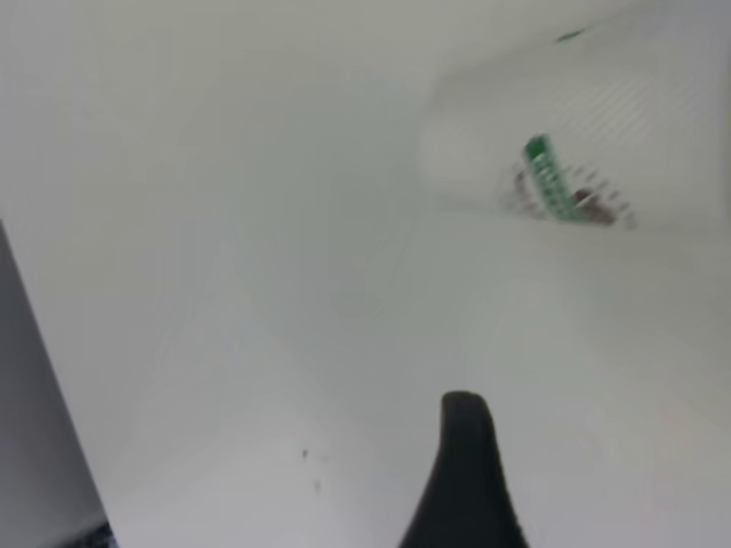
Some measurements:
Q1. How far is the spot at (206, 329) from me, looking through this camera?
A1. 47.4 cm

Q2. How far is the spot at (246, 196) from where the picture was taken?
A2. 44.0 cm

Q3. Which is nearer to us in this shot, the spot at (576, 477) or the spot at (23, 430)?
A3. The spot at (576, 477)

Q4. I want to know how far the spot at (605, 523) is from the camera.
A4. 34.9 cm

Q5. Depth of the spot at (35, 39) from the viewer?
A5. 51.9 cm

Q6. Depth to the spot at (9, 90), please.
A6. 54.4 cm

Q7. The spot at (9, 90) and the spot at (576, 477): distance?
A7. 49.2 cm

